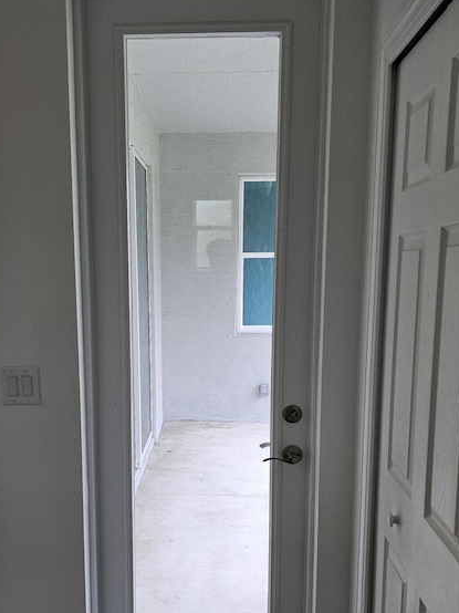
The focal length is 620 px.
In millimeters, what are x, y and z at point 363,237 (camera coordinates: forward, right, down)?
(1882, 386, -196)

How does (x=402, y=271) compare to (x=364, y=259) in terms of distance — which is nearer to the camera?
(x=402, y=271)

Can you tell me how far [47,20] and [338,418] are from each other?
1448 mm

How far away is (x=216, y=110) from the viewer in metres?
2.48

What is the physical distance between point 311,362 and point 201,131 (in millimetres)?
1113

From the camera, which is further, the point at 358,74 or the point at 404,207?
the point at 358,74

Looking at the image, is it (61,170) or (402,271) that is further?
(61,170)

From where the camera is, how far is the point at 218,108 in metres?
2.45

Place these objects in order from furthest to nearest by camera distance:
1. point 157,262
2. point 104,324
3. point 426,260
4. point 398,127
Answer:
point 157,262 > point 104,324 > point 398,127 > point 426,260

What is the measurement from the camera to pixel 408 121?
5.16ft

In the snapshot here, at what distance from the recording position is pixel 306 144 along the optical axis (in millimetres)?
2001

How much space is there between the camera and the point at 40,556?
1.94 metres

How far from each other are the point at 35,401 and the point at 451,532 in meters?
1.28

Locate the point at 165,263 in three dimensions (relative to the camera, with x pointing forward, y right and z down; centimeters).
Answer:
(251, -26, -17)

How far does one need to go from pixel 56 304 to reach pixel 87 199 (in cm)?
35

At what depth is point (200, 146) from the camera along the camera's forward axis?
2.56 m

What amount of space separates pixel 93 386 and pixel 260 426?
0.66 meters

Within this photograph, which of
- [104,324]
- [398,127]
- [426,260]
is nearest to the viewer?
[426,260]

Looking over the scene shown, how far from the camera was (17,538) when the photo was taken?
1.94 m

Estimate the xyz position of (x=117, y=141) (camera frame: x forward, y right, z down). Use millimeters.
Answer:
(1992, -352, -513)

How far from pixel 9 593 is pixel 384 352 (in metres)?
1.44

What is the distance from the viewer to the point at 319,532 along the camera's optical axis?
194 cm

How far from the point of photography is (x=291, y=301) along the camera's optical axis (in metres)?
2.04
